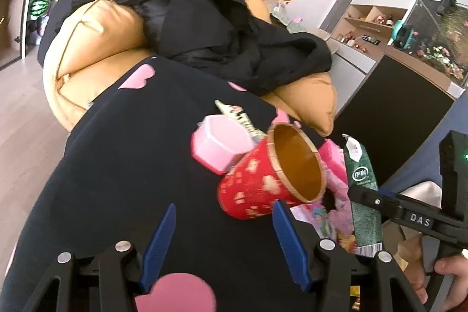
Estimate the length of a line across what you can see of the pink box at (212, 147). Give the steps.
Physical span ~ 6.5 cm
Opposite edges: (198, 161), (238, 123)
Apparent span = sqrt((238 - 198)**2 + (161 - 123)**2) = 55 px
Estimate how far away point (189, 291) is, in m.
0.130
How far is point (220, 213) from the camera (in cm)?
19.3
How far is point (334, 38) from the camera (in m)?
2.732
